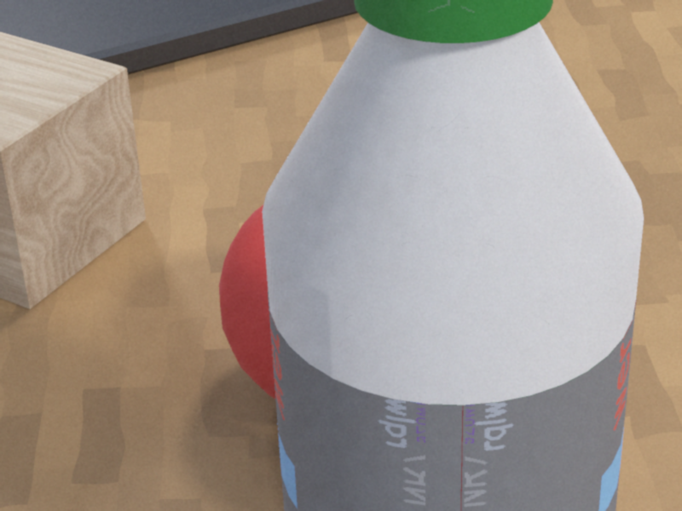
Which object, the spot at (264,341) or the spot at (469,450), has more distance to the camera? the spot at (264,341)
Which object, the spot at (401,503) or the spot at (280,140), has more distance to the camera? the spot at (280,140)
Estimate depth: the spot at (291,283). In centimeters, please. 23.7 cm
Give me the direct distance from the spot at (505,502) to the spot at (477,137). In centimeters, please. 6.3 cm
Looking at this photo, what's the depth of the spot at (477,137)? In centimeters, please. 22.1 cm
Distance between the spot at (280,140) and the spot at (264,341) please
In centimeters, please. 15.4 cm
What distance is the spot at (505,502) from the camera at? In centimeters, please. 24.6 cm
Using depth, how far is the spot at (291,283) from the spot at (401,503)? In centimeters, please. 4.2 cm
